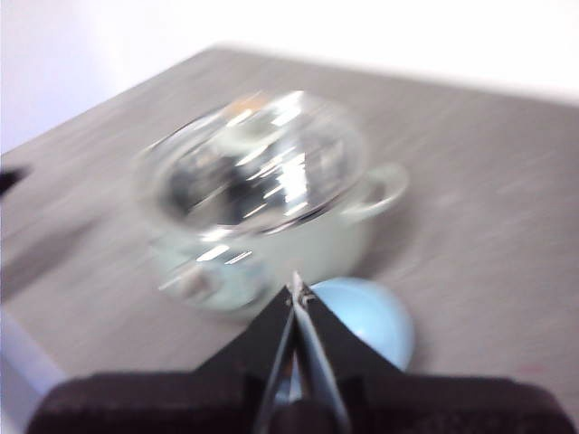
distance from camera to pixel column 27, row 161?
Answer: approximately 73.9 centimeters
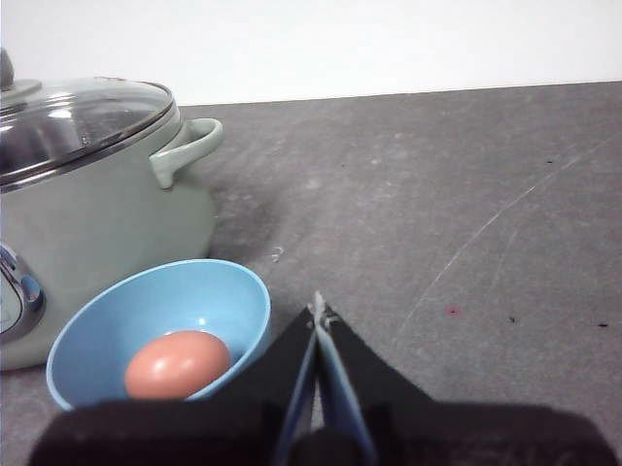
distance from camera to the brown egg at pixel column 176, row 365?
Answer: approximately 24.3 centimeters
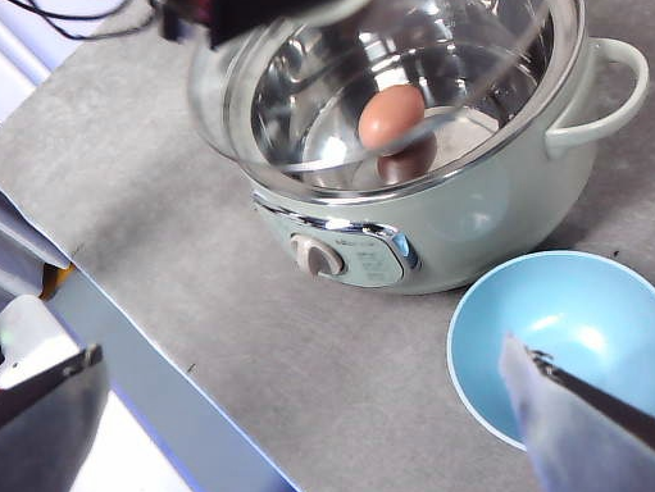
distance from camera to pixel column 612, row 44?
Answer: approximately 33.2 centimeters
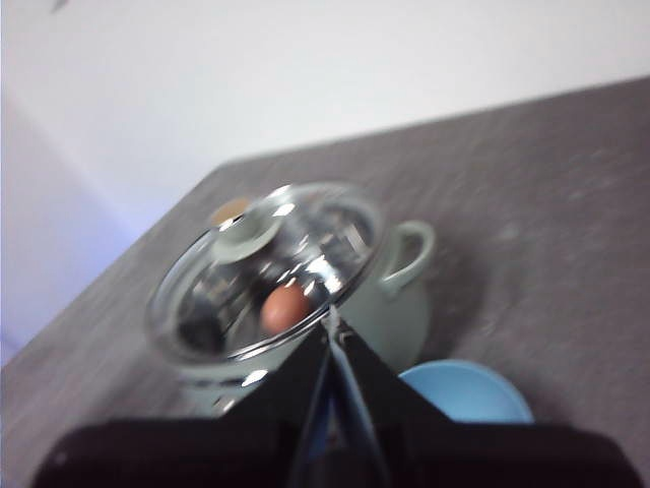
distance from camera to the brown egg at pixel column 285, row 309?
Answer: approximately 44.0 centimeters
